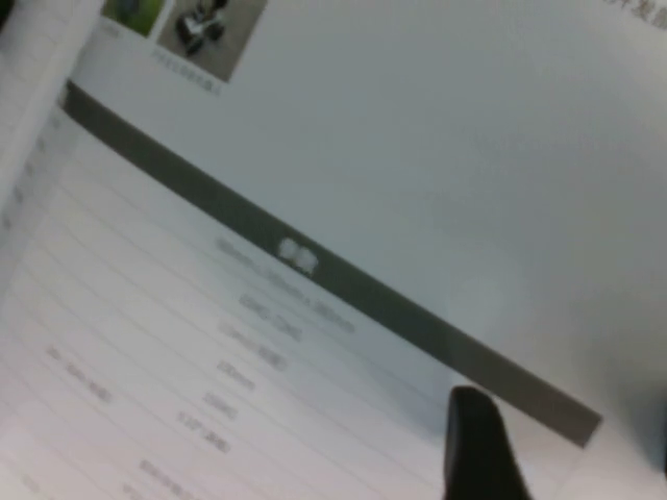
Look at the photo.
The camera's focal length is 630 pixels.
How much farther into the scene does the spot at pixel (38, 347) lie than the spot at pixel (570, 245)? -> Approximately 37 mm
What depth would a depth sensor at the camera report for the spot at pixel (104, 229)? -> Approximately 157 mm
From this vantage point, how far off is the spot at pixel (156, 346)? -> Approximately 151 mm
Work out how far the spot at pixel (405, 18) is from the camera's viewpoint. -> Approximately 135 mm
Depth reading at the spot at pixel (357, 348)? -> Approximately 137 mm
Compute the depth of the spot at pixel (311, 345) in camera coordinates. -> Approximately 140 mm
